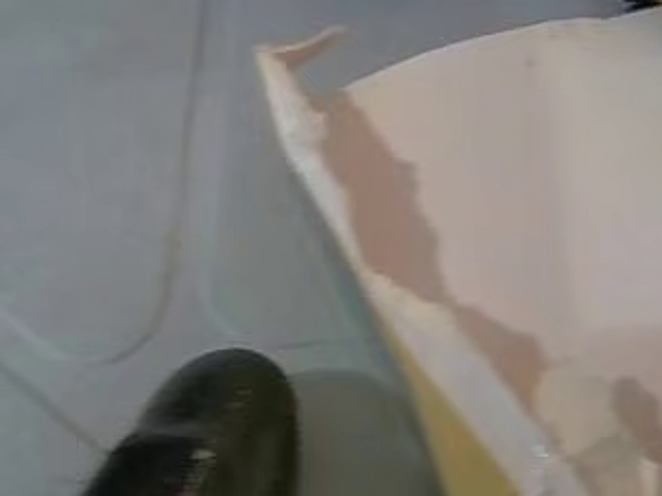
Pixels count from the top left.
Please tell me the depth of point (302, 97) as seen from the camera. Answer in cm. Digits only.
13.5
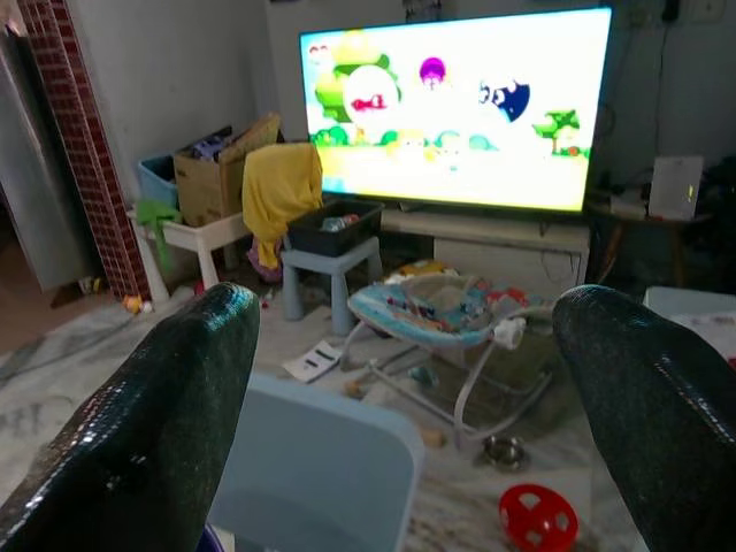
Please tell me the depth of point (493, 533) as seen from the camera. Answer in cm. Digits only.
95.7
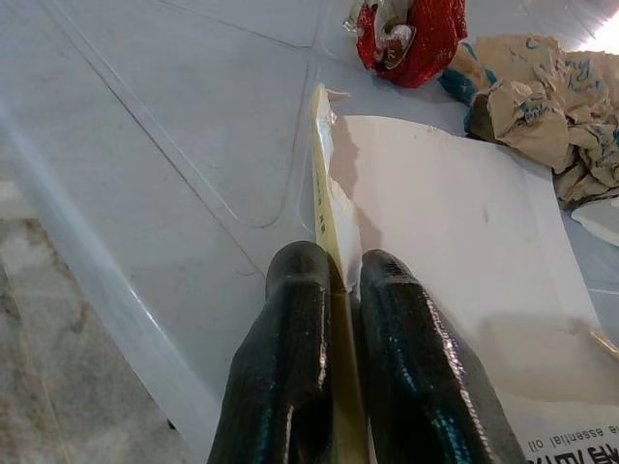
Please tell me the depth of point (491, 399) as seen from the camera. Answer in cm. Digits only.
6.2
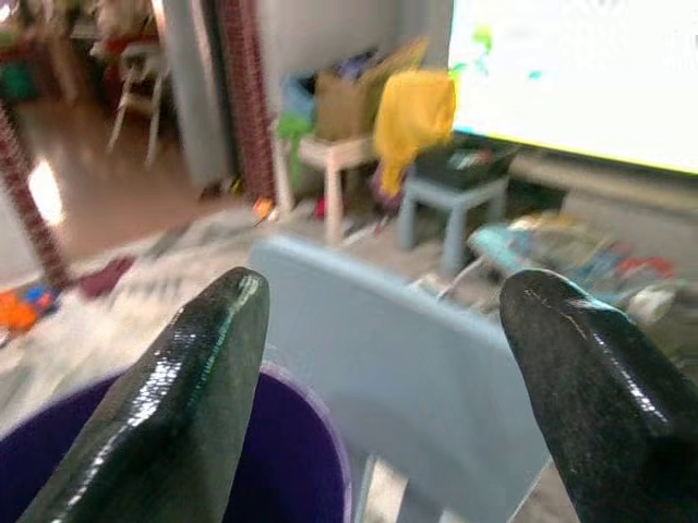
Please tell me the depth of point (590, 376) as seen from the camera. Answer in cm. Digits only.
6.8
